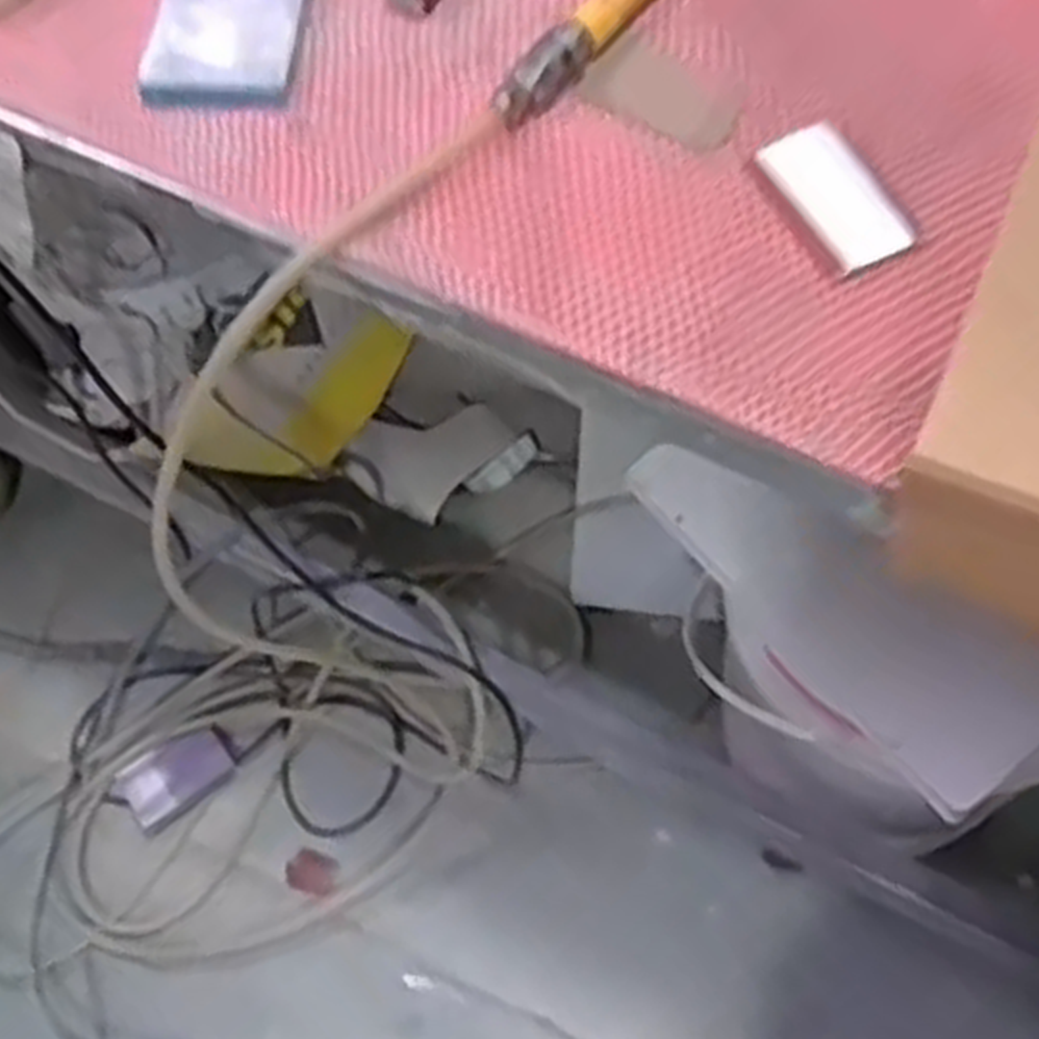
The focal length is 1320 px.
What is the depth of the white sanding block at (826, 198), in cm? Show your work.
Edges: (787, 134), (889, 260)
Actual span ≈ 6.7 cm
Apparent span = √((889 - 787)² + (260 - 134)²) = 162 px
Distance = focal length · actual span / apparent span = 1320 · 6.7 / 162 = 54.6 cm
